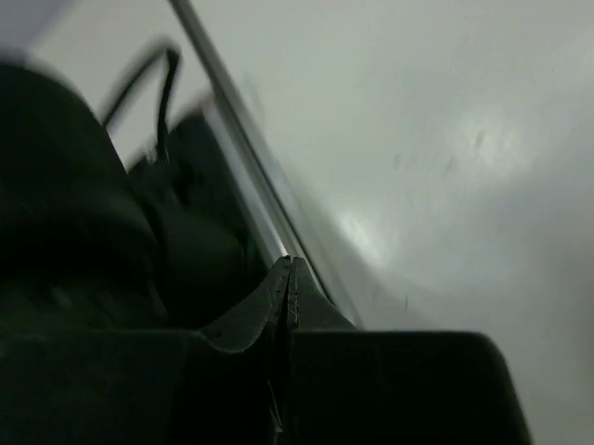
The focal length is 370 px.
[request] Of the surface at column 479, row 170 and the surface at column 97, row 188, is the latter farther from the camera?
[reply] no
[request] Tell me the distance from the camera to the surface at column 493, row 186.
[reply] About 15.6 cm.
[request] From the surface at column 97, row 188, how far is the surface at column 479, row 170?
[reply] It comes to 14.7 cm.
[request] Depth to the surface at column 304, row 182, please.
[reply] About 19.7 cm from the camera.
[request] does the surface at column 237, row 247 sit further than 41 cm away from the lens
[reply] no
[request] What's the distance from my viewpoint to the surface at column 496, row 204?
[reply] I'd estimate 15.4 cm.
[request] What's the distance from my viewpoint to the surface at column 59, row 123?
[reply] Somewhere near 9.9 cm.
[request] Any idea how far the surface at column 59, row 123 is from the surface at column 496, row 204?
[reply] I'd say 16.0 cm.
